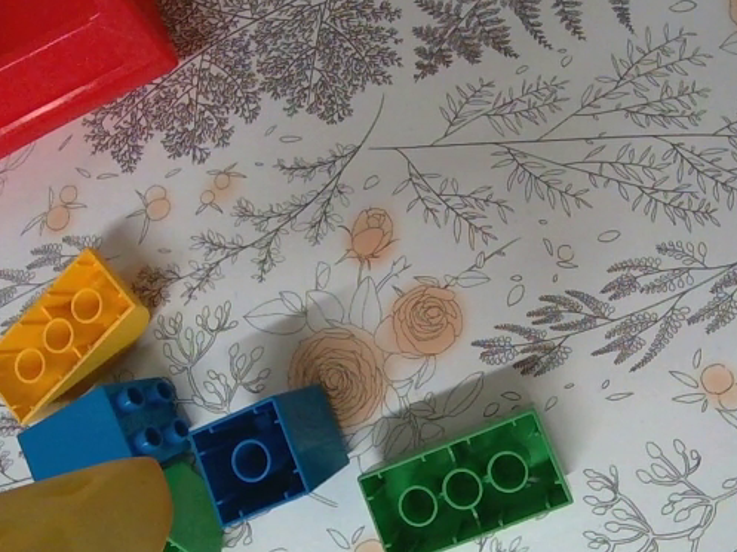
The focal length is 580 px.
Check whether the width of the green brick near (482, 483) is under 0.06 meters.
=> Yep.
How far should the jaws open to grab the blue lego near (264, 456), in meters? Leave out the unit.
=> 0.031
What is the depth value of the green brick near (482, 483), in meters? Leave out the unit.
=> 0.193
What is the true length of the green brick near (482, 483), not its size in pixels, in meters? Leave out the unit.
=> 0.063
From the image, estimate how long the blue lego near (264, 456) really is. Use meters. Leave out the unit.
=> 0.047
